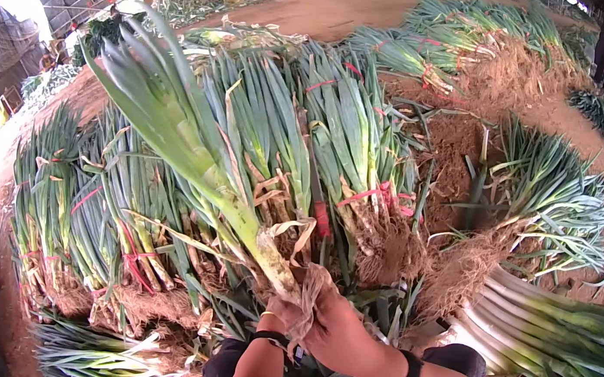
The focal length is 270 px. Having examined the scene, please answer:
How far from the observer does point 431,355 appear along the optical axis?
36.3 cm

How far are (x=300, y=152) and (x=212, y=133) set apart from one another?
0.58m

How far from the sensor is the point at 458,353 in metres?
0.32

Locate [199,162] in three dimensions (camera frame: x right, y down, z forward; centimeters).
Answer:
(-10.2, -2.5, 25.0)

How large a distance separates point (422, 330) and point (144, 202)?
3.174 ft

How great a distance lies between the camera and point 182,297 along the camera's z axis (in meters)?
0.78

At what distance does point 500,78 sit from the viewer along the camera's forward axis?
4.430 ft

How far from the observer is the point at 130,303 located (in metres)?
0.68

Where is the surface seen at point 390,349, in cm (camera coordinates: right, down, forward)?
(9.4, 17.2, 23.3)

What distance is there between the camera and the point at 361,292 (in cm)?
74.9

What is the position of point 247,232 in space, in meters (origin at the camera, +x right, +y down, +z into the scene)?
(-0.049, 0.040, 0.238)

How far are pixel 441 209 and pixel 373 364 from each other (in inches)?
38.82

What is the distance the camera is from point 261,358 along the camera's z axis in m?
0.36

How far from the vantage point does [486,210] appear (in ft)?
3.17

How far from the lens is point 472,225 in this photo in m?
0.96

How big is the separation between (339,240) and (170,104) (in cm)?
65.7
